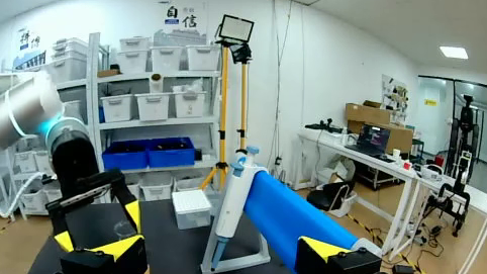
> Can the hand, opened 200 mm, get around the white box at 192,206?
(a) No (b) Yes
b
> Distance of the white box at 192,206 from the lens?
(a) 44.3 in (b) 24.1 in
b
